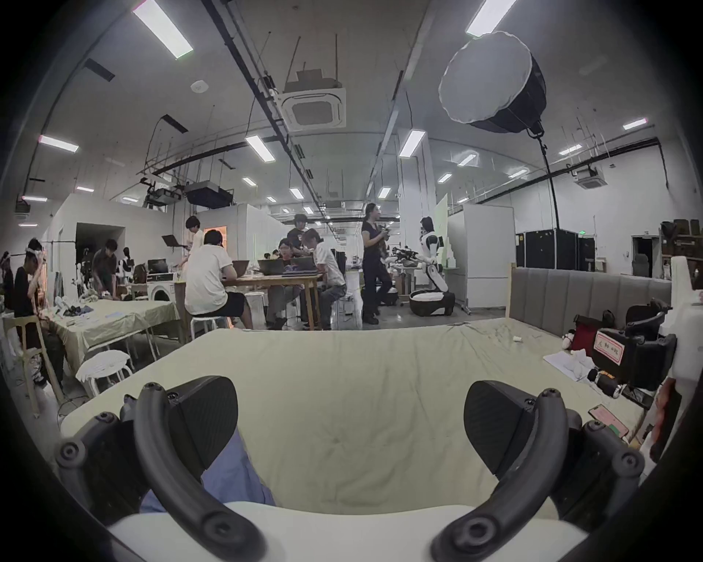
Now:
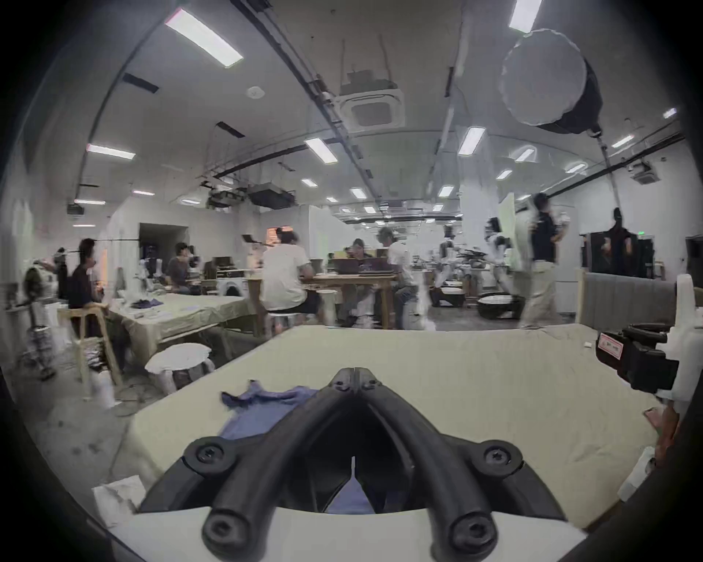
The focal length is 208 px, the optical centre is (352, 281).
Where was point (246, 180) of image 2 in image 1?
[184, 177]
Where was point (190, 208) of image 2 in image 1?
[128, 206]
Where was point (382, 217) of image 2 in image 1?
[321, 218]
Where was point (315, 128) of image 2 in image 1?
[257, 126]
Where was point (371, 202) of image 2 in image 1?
[310, 203]
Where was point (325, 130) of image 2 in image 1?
[266, 128]
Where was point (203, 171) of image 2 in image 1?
[143, 167]
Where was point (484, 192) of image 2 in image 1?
[422, 194]
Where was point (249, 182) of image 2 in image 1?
[188, 179]
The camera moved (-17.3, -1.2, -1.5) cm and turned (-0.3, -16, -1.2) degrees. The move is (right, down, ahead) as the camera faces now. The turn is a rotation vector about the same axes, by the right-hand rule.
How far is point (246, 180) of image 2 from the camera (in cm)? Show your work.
Match in image 1: (184, 177)
Lens distortion: too large to triangulate
Estimated depth: about 628.3 cm
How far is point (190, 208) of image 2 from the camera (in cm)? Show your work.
Match in image 1: (128, 206)
Lens distortion: too large to triangulate
Estimated depth: about 524.8 cm
